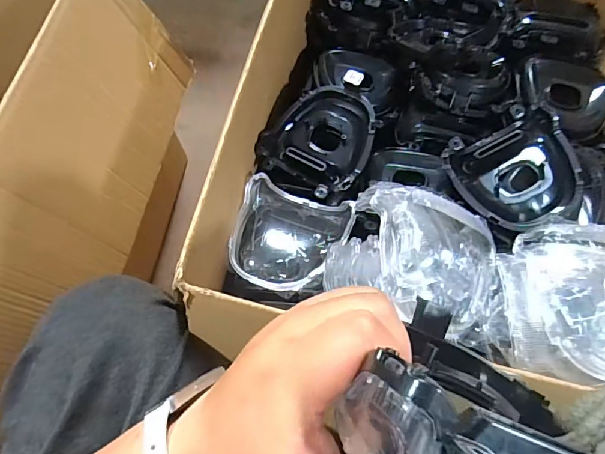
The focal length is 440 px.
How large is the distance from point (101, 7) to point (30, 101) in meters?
0.165

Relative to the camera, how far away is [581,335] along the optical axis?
1.233ft

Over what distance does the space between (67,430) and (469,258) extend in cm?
38.6

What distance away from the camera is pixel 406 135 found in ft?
1.911

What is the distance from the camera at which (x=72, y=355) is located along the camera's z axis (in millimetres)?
354

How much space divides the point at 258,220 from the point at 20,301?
0.881 feet

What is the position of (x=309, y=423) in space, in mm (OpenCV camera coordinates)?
(3, 72, 163)

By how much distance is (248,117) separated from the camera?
1.594 feet

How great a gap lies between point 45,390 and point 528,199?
0.504 metres

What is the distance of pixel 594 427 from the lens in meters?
0.181

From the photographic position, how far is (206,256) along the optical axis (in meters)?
0.423

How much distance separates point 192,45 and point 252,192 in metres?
0.701

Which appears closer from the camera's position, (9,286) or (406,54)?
(9,286)

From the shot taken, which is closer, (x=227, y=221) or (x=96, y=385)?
(x=96, y=385)

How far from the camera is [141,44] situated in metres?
0.603

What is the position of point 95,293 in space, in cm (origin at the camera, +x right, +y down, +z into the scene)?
(-18.5, 5.9, 39.6)

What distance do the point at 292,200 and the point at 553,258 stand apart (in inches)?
11.27

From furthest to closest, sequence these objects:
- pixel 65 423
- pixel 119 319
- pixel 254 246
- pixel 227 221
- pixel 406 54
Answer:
1. pixel 406 54
2. pixel 254 246
3. pixel 227 221
4. pixel 119 319
5. pixel 65 423

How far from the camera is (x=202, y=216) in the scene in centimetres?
39.7

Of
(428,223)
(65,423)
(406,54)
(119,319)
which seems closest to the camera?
(65,423)

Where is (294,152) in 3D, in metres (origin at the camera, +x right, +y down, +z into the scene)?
(-0.009, -0.094, 0.552)

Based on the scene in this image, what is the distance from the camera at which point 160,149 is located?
0.638m

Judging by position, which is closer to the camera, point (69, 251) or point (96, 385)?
point (96, 385)
